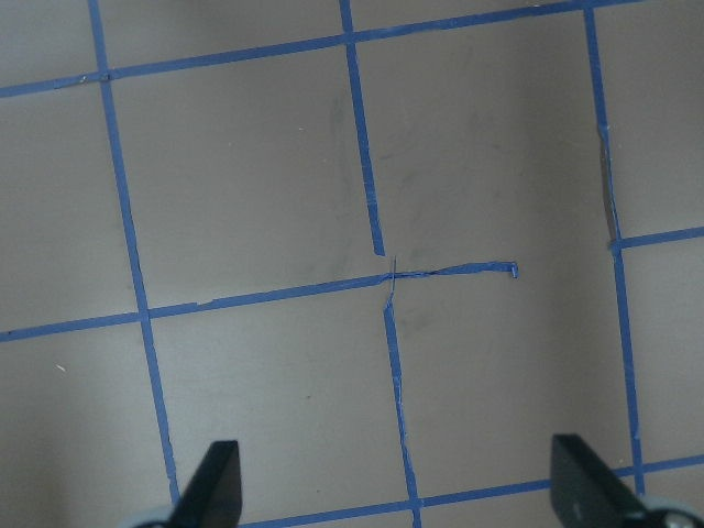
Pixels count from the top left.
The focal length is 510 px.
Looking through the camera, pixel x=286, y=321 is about 517 millimeters away.
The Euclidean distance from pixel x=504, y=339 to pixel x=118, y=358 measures 393 millimeters.
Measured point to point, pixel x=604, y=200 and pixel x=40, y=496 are 654 millimeters apart.
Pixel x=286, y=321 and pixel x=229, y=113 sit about 213 millimeters from each other.
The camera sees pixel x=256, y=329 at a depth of 517 millimeters.
